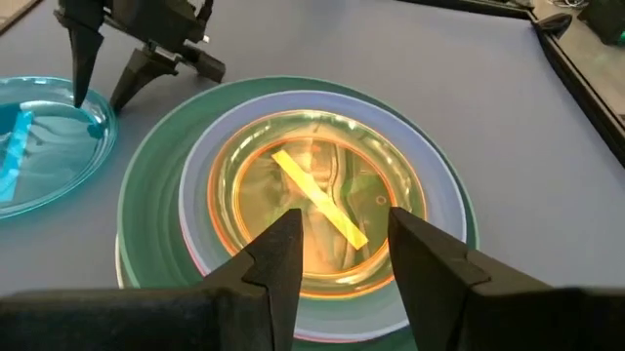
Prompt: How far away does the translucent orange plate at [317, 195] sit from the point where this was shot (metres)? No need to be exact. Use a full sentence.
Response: The translucent orange plate at [317, 195] has a depth from the camera of 0.24 metres.

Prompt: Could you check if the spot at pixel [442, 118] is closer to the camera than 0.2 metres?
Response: no

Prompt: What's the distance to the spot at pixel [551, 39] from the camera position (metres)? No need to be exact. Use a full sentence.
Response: The z-distance from the camera to the spot at pixel [551, 39] is 0.51 metres.

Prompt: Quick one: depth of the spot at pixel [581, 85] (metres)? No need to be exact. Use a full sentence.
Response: As far as I can tell, the spot at pixel [581, 85] is 0.43 metres from the camera.

